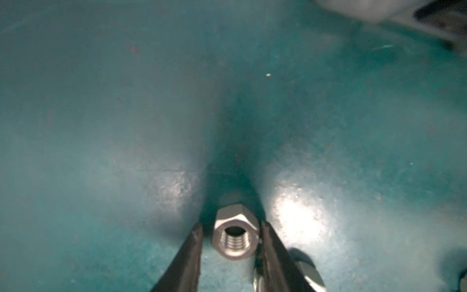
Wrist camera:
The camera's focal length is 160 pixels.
Measured across, the silver nut @ (236, 235) comes to 2.4 cm.
From the look of it, the silver nut @ (236, 235) is 9.4 cm from the camera.
